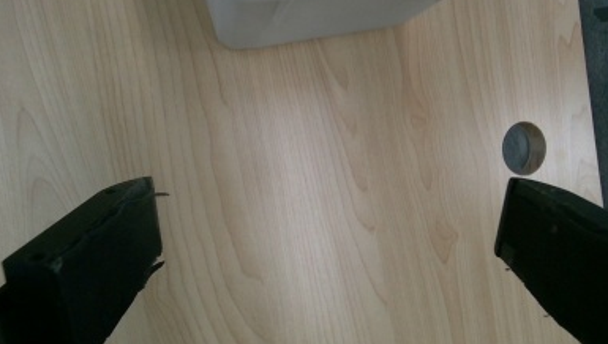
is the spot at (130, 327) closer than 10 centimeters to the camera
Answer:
Nope.
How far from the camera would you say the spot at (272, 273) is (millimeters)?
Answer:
Around 261 millimeters.
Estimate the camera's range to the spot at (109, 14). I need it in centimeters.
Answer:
Around 22.6 centimeters.
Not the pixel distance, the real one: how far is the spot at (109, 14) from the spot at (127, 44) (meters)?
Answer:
Around 0.022 meters.
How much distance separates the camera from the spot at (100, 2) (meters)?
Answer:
Around 0.224 meters.
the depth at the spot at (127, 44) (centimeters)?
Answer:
Around 22.9 centimeters.
